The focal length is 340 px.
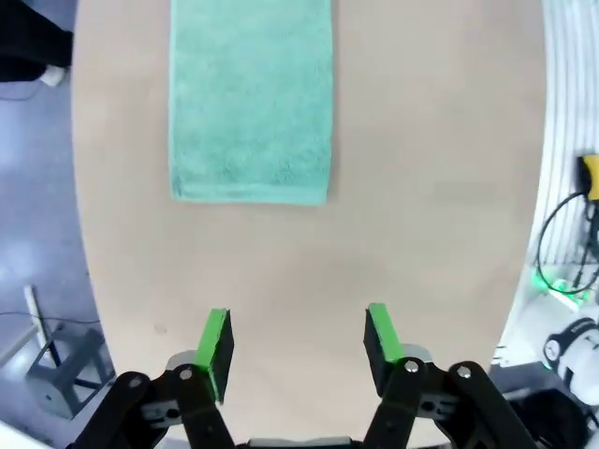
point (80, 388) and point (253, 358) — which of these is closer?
point (253, 358)

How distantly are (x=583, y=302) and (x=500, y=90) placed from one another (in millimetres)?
469

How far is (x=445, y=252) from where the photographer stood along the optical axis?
389 millimetres

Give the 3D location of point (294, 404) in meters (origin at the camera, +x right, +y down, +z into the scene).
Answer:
(-0.005, 0.264, 0.472)

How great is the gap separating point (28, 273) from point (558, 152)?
2.198 m

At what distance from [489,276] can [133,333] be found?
50.2cm

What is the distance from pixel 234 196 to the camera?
0.373 meters

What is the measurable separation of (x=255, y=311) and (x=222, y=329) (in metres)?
0.300

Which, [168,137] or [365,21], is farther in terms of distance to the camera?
[168,137]

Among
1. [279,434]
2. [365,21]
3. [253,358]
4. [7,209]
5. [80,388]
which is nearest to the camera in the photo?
[365,21]

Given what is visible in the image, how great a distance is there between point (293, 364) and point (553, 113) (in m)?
0.606

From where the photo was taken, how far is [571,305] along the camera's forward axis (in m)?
0.477

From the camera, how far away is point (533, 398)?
1.314 meters

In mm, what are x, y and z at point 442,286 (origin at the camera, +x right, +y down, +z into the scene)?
(184, 71, 404)

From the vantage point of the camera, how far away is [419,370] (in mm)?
98

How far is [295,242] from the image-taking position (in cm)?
39.0

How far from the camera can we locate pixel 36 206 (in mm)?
1314

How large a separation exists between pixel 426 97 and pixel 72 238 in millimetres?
1597

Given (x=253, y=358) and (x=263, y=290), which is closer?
(x=263, y=290)

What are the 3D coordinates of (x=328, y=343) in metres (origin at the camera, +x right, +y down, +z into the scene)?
(0.041, 0.150, 0.433)

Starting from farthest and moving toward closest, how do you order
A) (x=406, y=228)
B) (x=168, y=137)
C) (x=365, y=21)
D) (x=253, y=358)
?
(x=253, y=358) → (x=406, y=228) → (x=168, y=137) → (x=365, y=21)

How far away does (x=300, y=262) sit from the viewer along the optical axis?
0.397 m

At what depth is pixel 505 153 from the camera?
348 millimetres
